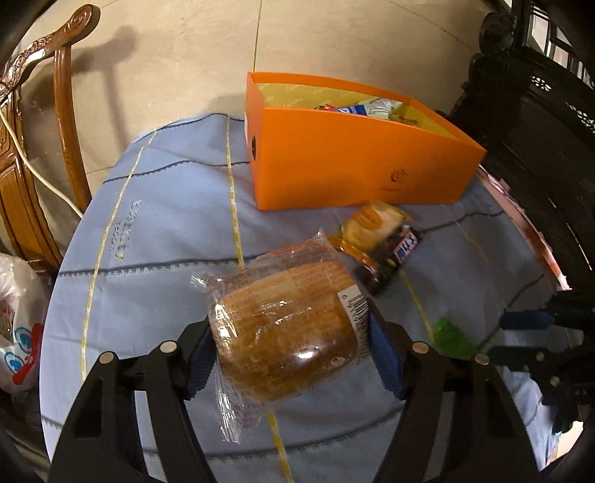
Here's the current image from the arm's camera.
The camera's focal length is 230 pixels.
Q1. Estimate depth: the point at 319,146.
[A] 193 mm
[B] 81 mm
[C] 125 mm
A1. A

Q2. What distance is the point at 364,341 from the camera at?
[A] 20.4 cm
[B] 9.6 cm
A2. B

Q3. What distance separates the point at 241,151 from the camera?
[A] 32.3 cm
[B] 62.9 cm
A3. A

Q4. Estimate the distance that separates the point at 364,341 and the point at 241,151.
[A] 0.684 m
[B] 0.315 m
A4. B

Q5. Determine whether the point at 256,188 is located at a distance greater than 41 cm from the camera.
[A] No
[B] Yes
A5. A

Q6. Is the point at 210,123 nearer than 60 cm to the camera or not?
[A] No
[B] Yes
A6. B

